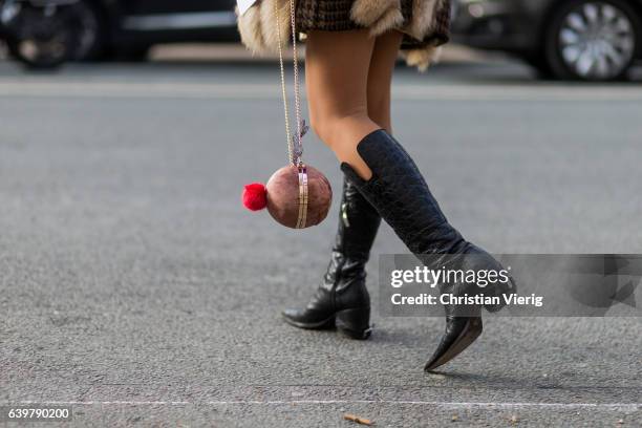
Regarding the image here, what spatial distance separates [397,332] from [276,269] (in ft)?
3.16

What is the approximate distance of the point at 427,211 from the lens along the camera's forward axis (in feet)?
10.2

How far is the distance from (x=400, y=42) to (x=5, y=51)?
408 inches

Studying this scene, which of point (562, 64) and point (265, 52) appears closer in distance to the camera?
point (265, 52)

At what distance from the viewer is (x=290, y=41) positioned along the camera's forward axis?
3.25 m

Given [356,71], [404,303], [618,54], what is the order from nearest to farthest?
[356,71] → [404,303] → [618,54]

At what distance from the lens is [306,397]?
313 centimetres

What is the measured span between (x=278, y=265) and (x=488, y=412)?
180cm

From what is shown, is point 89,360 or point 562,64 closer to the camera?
point 89,360

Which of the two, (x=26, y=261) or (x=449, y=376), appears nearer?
(x=449, y=376)

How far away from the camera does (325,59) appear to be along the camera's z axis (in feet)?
10.3

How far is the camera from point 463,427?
9.62 feet

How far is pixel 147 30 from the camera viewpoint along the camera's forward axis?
11.8m

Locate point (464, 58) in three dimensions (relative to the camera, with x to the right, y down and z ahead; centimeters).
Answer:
(167, -182, 1380)

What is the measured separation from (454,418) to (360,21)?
1.04 meters

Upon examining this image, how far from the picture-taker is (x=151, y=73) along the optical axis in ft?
37.4

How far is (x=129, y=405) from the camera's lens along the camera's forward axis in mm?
3021

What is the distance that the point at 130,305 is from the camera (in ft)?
13.2

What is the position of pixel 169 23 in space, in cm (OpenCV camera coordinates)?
(-152, -191, 1185)

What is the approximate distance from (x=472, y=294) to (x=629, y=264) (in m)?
1.33

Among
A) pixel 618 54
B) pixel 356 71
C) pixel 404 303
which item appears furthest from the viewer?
pixel 618 54

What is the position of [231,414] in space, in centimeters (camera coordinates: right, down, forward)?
(-23, 51, 298)

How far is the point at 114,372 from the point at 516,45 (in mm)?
7969
